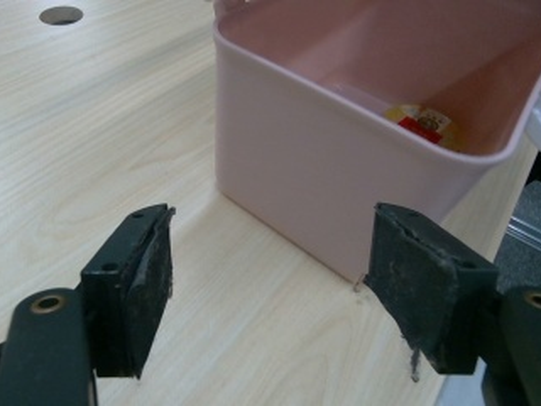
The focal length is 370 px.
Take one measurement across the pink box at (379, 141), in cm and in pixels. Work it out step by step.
Actual span ≈ 16.1 cm
Endpoints: (217, 141), (518, 141)
Span in the image = 518 - 217 = 301 px
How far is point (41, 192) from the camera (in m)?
0.27
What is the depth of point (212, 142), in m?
0.32
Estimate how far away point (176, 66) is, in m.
0.39
